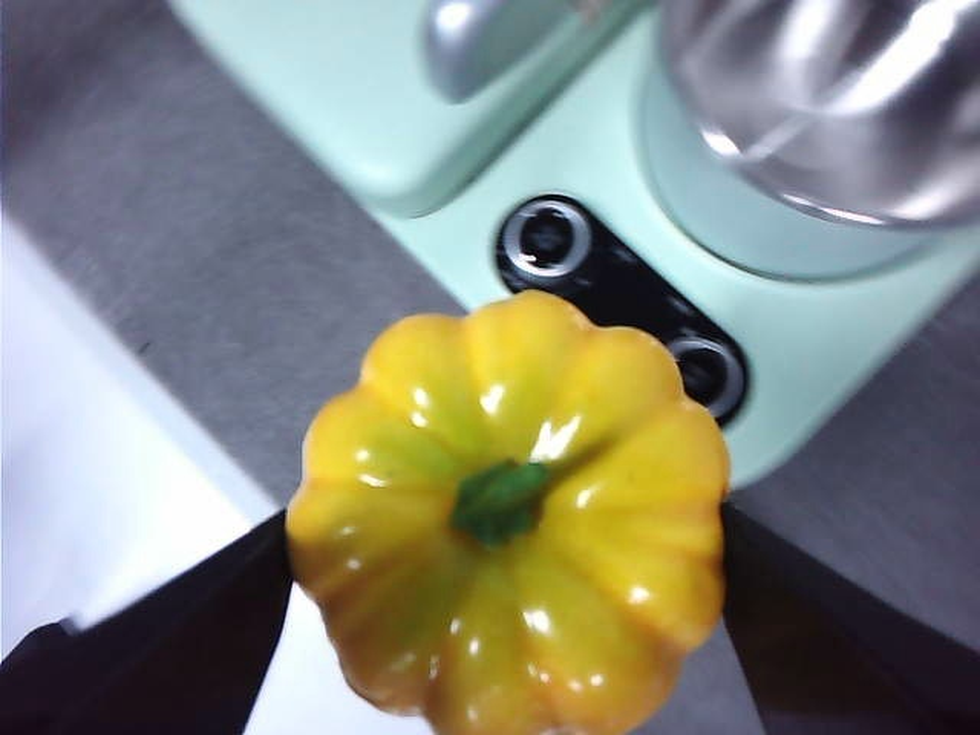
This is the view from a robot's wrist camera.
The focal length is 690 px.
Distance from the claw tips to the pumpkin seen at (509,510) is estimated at 17 millimeters.
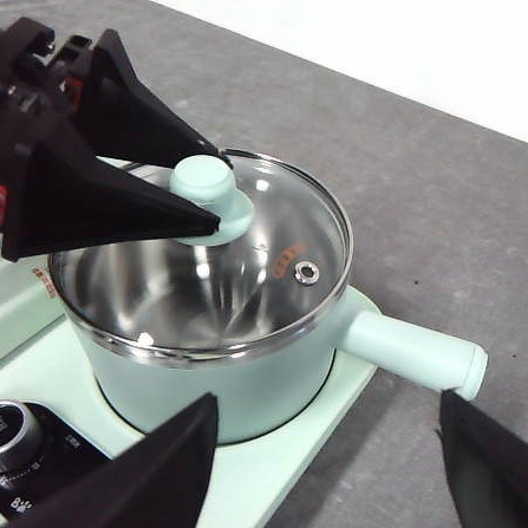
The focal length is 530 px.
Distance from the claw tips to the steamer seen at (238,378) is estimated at 139 millimeters.
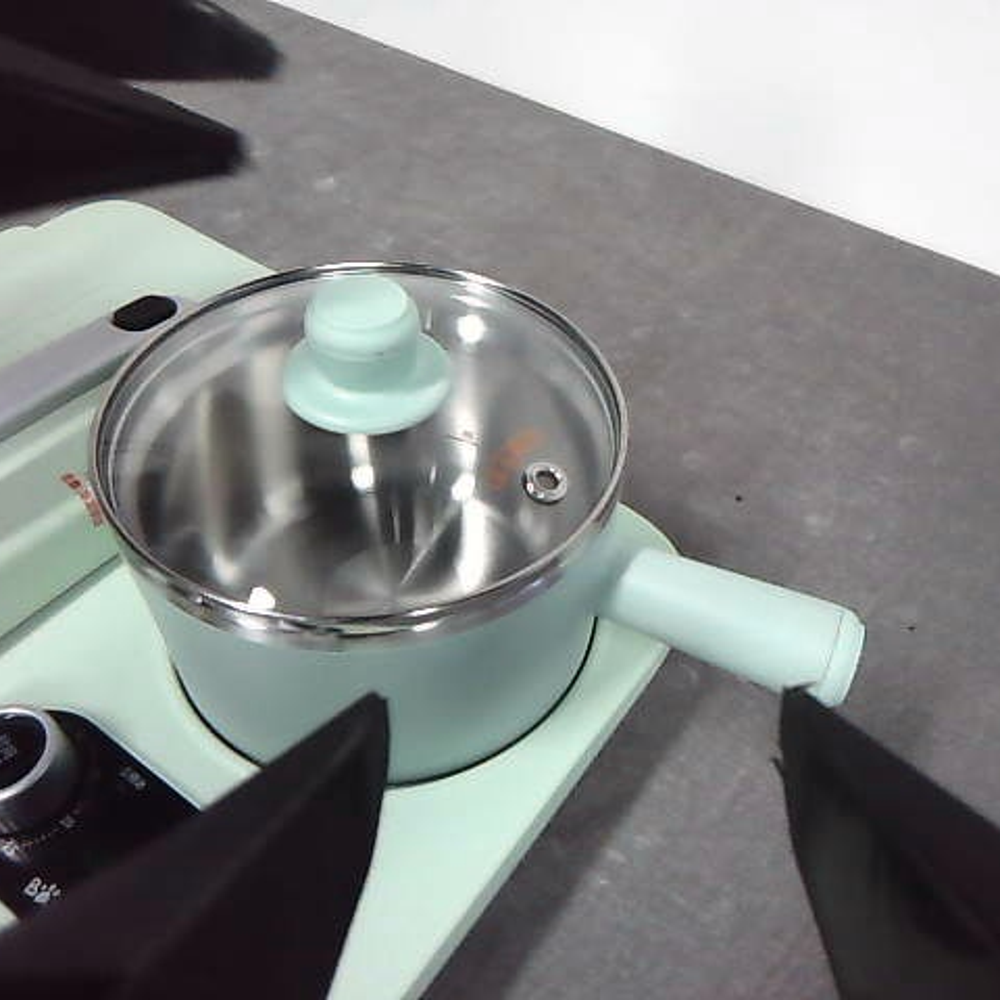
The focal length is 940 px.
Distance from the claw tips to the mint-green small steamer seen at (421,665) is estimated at 138 millimeters.
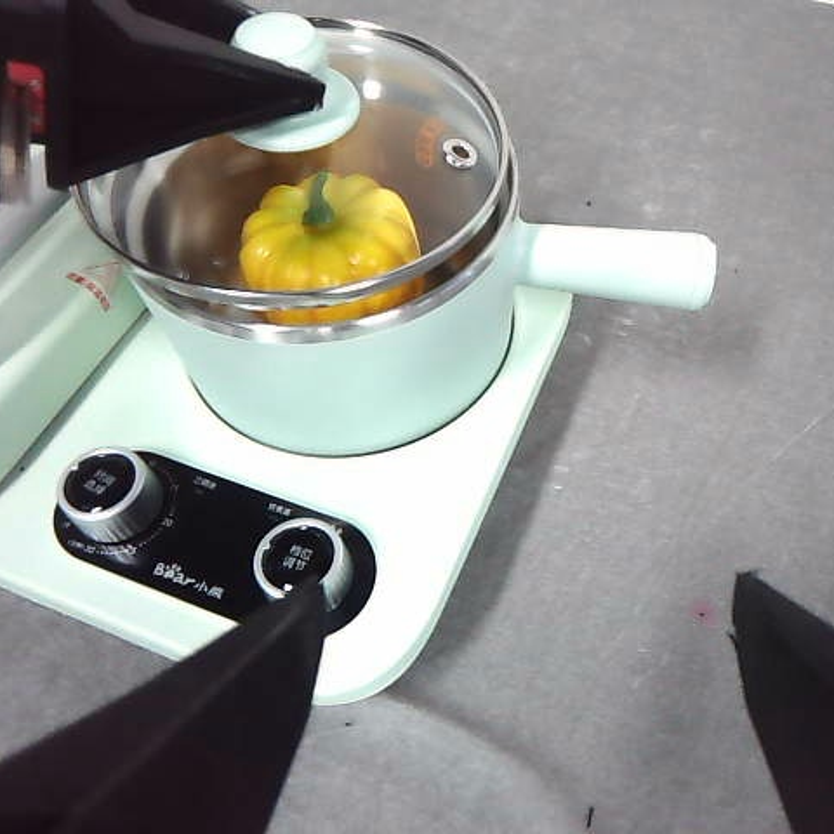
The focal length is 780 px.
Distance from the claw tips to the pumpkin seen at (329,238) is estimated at 251 millimeters.
